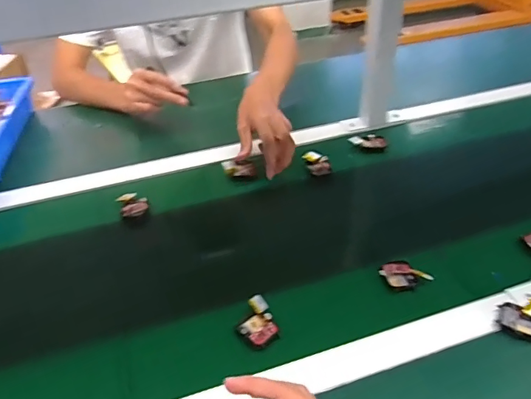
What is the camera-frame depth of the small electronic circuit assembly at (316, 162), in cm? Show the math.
Opposite edges: (301, 156), (331, 171)
Real size across the view: about 5.5 cm
Size in the image = sqrt((331 - 301)^2 + (171 - 156)^2) = 34 px
Focal length: about 470 px
Distance from the camera = focal length * real size / size in the image = 470 * 5.5 / 34 = 76.0 cm
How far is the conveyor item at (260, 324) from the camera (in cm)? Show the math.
Opposite edges: (247, 300), (277, 337)
Real size across the view: about 5.3 cm
Size in the image = sqrt((277 - 247)^2 + (337 - 300)^2) = 48 px
Distance from the camera = focal length * real size / size in the image = 470 * 5.3 / 48 = 51.9 cm
